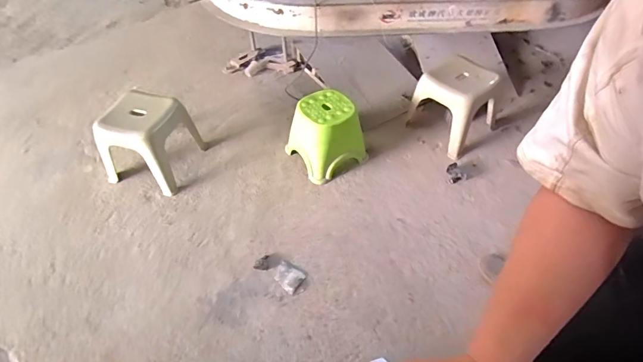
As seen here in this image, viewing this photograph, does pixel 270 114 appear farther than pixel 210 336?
Yes

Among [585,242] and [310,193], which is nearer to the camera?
[585,242]

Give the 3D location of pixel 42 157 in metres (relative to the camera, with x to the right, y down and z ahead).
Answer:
(-1.292, -0.109, 1.822)

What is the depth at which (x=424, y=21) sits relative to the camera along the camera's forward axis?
5.525 ft

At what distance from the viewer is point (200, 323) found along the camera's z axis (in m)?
1.337

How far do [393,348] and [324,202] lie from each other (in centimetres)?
64.4

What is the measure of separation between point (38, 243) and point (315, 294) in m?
1.098

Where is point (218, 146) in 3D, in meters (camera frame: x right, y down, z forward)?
(-0.493, -0.166, 1.878)

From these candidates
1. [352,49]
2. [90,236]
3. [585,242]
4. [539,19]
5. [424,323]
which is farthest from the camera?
[352,49]

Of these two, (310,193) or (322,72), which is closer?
(310,193)

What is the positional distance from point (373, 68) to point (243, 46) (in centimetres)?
85.7

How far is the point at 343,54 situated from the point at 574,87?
1810mm

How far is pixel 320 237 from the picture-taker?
1554mm

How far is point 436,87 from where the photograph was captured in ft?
5.573

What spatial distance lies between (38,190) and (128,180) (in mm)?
368

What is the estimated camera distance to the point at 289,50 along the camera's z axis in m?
2.371

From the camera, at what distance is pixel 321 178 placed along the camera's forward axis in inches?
68.14

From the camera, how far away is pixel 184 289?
4.538 ft

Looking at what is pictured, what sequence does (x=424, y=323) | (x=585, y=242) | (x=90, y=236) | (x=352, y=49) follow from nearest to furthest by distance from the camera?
1. (x=585, y=242)
2. (x=424, y=323)
3. (x=90, y=236)
4. (x=352, y=49)

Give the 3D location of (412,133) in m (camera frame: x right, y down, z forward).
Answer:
(0.455, -0.236, 1.960)

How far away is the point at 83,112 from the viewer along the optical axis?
210.4 cm

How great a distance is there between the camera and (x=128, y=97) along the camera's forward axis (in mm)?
1570

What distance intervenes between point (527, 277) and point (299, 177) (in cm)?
138.1
